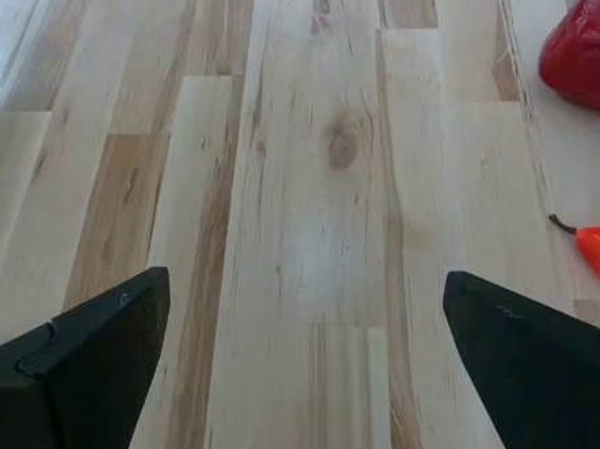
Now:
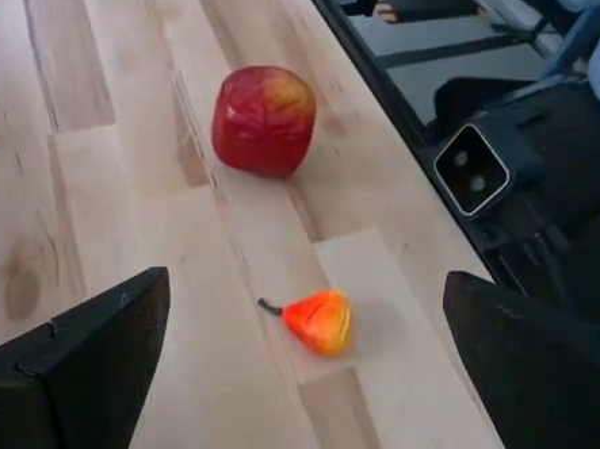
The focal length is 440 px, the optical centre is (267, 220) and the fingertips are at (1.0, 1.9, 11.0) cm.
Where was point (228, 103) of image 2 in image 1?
[585, 18]
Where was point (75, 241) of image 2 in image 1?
[388, 120]
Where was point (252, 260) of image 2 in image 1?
[550, 180]
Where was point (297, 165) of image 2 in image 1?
out of view
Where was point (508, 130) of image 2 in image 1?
out of view
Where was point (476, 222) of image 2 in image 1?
out of view
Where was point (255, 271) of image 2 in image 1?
[551, 189]
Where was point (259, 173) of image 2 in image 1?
[577, 101]
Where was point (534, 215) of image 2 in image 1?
out of view
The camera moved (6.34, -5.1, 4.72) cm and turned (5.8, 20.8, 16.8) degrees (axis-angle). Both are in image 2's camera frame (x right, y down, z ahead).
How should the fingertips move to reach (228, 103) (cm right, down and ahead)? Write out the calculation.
Match in image 1: (585, 18)
Lens distortion: small
With the camera's turn undone = (585, 18) rotated by (-5.8, -20.8, -16.8) degrees = (330, 47)
Parallax in x = 330 − 228 = 102 px
Pixels from centre = 330 − 267 = 63 px
Depth = (focal length × move right − pixels from centre × move ahead) / parallax = (440 × 6.34 − 63 × 4.72) / 102 = (2789.6 − 297.36) / 102 = 2492.24 / 102 = 24.4 cm
Right of the camera = (x − centre x) × depth / focal length = (228 − 267) × 24.4 / 440 = -2.2 cm
Down from the camera = (y − centre y) × depth / focal length = (103 − 220) × 24.4 / 440 = -6.5 cm
Offset = (right, down, depth) − fingertips = (-2.2, -6.5, 24.4) − (1.0, 1.9, 11.0) = (-3.2, -8.4, 13.4) cm
If I closed now, would that point be between the fingertips? no
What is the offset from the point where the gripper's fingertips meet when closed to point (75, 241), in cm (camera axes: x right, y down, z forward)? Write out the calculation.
Match in image 1: (388, 120)
Lens distortion: small
With the camera's turn undone = (388, 120) rotated by (-5.8, -20.8, -16.8) degrees = (200, 161)
Parallax in x = 200 − 75 = 125 px
Pixels from centre = 200 − 267 = -67 px
Depth = (focal length × move right − pixels from centre × move ahead) / parallax = (440 × 6.34 − (-67) × 4.72) / 125 = (2789.6 − (-316.24)) / 125 = 3105.84 / 125 = 24.8 cm
Right of the camera = (x − centre x) × depth / focal length = (75 − 267) × 24.8 / 440 = -10.8 cm
Down from the camera = (y − centre y) × depth / focal length = (241 − 220) × 24.8 / 440 = 1.2 cm
Offset = (right, down, depth) − fingertips = (-10.8, 1.2, 24.8) − (1.0, 1.9, 11.0) = (-11.8, -0.7, 13.8) cm
If I closed now, would that point be between the fingertips? no
